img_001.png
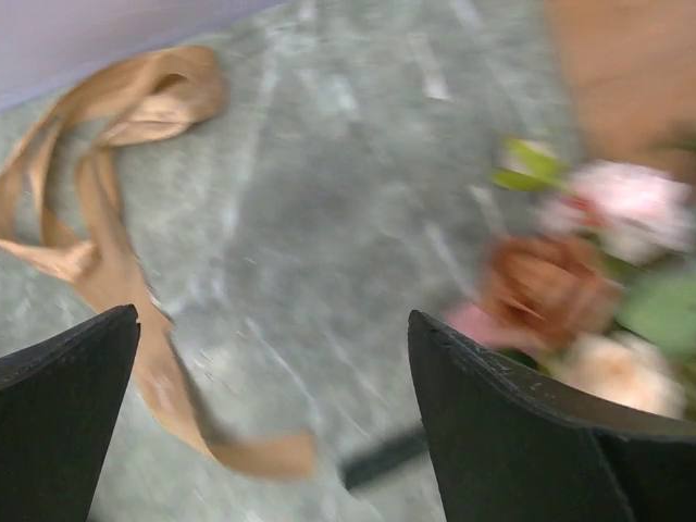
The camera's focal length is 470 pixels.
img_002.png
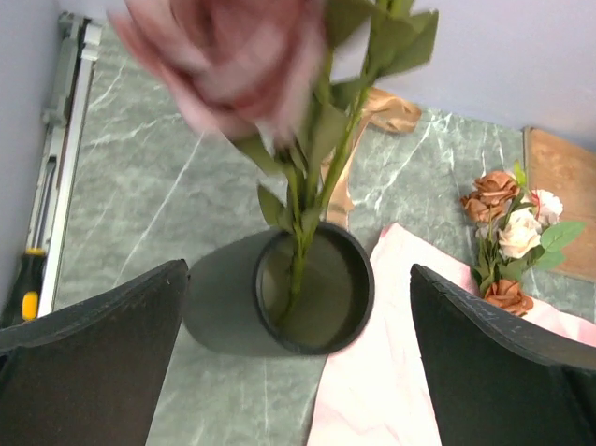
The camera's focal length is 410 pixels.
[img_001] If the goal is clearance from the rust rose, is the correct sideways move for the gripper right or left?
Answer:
Left
